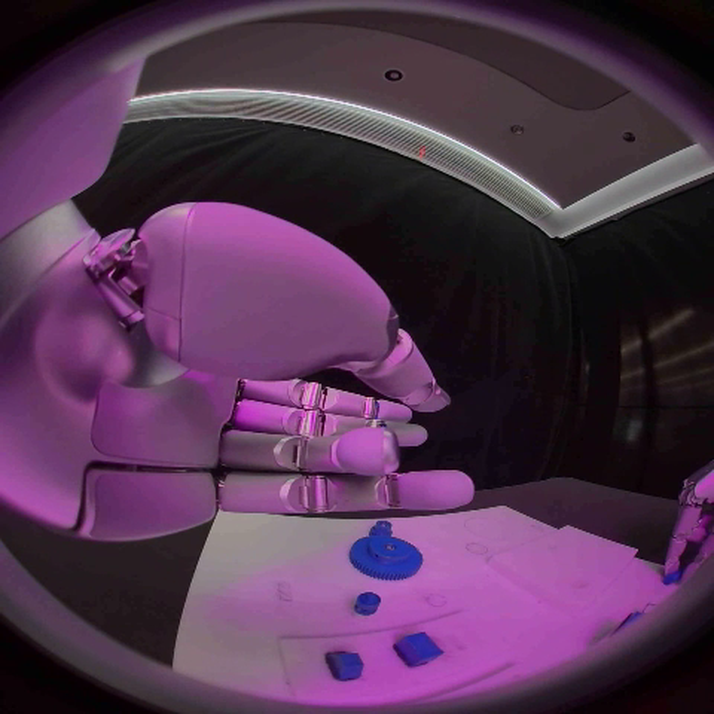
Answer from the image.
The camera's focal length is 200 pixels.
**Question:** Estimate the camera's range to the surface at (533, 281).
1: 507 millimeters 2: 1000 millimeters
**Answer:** 2

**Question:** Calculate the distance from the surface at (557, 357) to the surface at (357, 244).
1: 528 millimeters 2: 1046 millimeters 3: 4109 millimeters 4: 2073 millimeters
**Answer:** 2

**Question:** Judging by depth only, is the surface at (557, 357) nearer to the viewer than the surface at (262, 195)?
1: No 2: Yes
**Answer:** 1

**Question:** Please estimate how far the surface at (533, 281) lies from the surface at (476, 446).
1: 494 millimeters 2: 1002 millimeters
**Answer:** 2

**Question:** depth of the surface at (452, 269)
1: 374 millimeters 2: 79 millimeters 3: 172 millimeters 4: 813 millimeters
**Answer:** 4

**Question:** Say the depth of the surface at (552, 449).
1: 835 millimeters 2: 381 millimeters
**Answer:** 1

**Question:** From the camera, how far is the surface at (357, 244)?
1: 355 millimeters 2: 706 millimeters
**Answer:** 2

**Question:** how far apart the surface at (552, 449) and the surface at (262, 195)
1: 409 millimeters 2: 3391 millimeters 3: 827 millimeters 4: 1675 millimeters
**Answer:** 4

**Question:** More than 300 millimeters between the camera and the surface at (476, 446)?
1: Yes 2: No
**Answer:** 1

